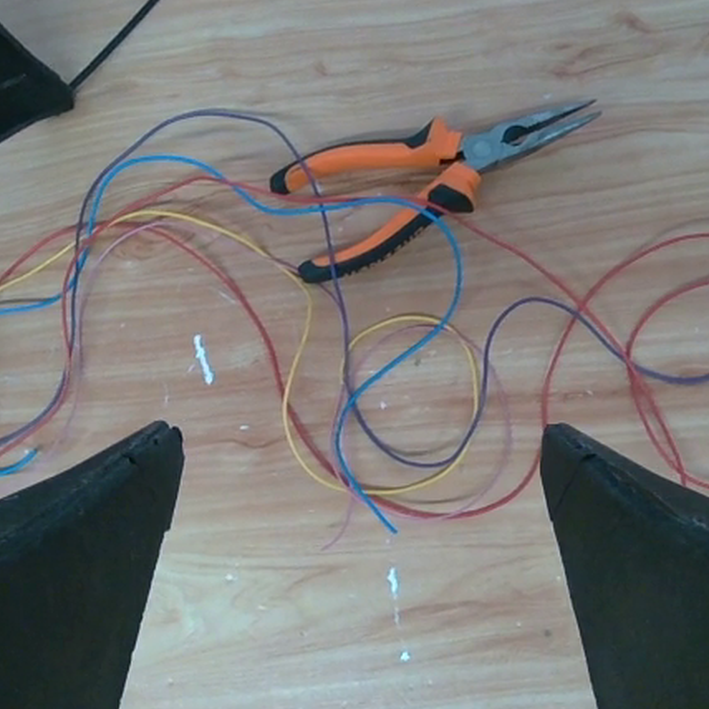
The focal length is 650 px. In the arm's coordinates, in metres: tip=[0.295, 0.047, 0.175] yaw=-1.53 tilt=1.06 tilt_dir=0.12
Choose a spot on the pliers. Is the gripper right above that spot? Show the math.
Pliers: at (436, 146)
Spot straight below the gripper: (395, 456)
Gap right in the picture ≈ 0.023 m
Gap up in the picture ≈ 0.144 m
Picture right, in the arm's axes = (cos(yaw), sin(yaw)) = (cos(-1.53), sin(-1.53)) = (0.041, -0.999)
Picture up, in the arm's axes = (-sin(yaw), cos(yaw)) = (0.999, 0.041)
Move = gap right × picture right + gap up × picture up = 0.023 × (0.041, -0.999) + 0.144 × (0.999, 0.041) = (0.145, -0.017) m
New position = tip + move = (0.295, 0.047) + (0.145, -0.017) = (0.440, 0.030) m
Length of the move = √(0.145² + (-0.017)²) = 0.146 m
Lined up (within 0.02 m)? 0.146 ≥ 0.02, so no
